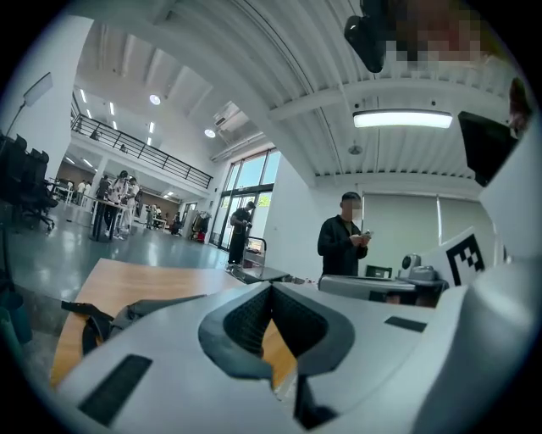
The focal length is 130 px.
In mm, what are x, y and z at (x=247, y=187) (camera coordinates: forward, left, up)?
(4973, 888, 1230)

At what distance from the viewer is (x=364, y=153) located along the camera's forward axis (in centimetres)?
186.7

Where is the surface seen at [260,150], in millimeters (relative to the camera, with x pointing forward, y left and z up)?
(5038, 405, 2895)

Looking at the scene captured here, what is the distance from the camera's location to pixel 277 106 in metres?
1.453

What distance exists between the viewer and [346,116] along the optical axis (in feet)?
4.358

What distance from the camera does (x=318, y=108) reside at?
1341 mm

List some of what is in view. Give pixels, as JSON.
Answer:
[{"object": "backpack", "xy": [145, 309]}]

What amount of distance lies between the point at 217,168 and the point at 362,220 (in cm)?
706.8

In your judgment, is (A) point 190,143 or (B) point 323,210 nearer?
(B) point 323,210

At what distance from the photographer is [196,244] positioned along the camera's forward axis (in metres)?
4.960

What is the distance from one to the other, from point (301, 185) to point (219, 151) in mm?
5504

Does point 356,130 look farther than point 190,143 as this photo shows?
No

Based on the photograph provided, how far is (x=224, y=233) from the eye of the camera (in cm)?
523.9

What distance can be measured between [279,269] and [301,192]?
2.086 m

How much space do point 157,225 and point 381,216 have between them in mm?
9857

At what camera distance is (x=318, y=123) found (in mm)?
1592

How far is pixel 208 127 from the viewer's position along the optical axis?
16.424 feet
